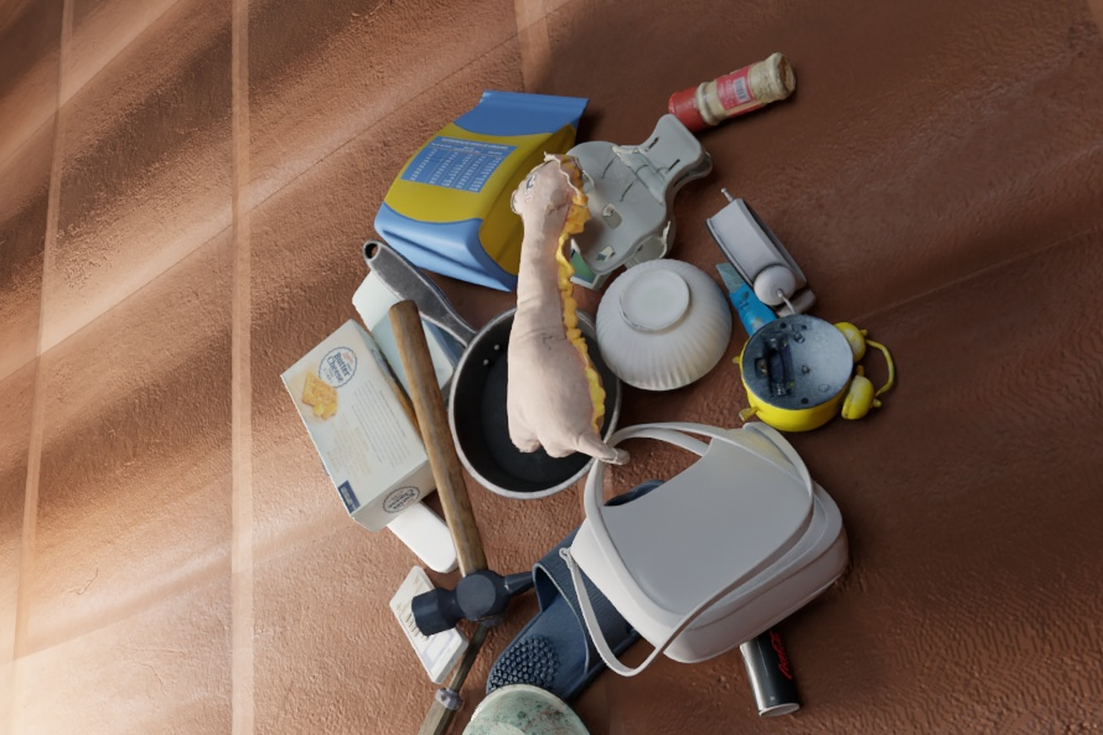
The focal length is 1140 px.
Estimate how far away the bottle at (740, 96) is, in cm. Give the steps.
Opposite edges: (676, 117), (793, 70)
Real size across the line of sight ≈ 11.4 cm
Apparent size = √((793 − 676)² + (117 − 70)²) = 126 px
Distance = focal length × real size ÷ apparent size = 1140 × 11.4 ÷ 126 = 103.1 cm
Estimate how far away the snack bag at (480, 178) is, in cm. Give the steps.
Opposite edges: (516, 91), (440, 275)
Real size across the line of sight ≈ 20.5 cm
Apparent size = √((516 − 440)² + (275 − 91)²) = 199 px
Distance = focal length × real size ÷ apparent size = 1140 × 20.5 ÷ 199 = 117.4 cm
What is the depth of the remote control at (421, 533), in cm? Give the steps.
Opposite edges: (401, 511), (456, 566)
Real size across the line of sight ≈ 8.0 cm
Apparent size = √((456 − 401)² + (566 − 511)²) = 78 px
Distance = focal length × real size ÷ apparent size = 1140 × 8.0 ÷ 78 = 116.9 cm
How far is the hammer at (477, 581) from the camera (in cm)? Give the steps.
Opposite edges: (409, 300), (435, 633)
Real size across the line of sight ≈ 31.5 cm
Apparent size = √((435 − 409)² + (633 − 300)²) = 334 px
Distance = focal length × real size ÷ apparent size = 1140 × 31.5 ÷ 334 = 107.5 cm
